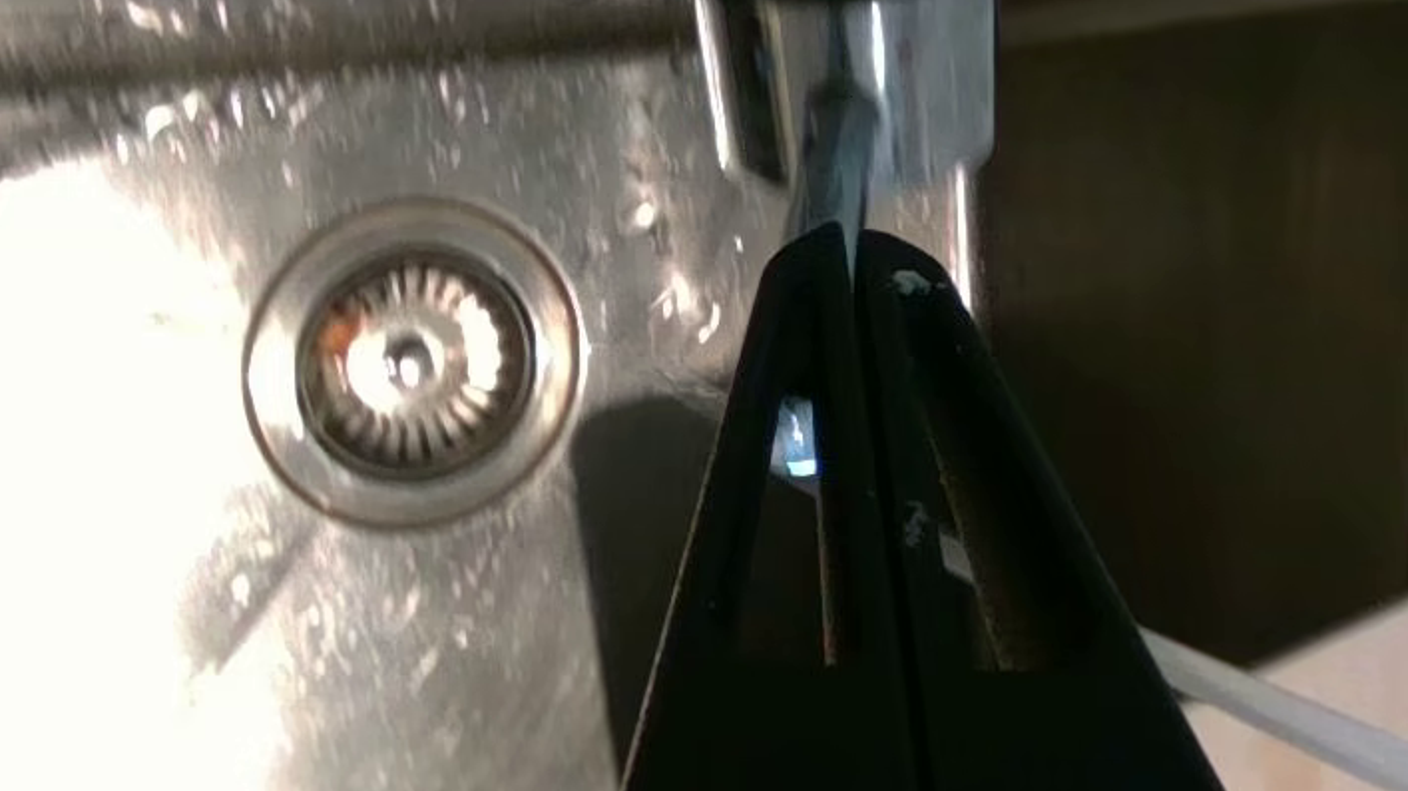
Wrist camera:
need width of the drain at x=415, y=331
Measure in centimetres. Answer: I'd say 11.8cm.
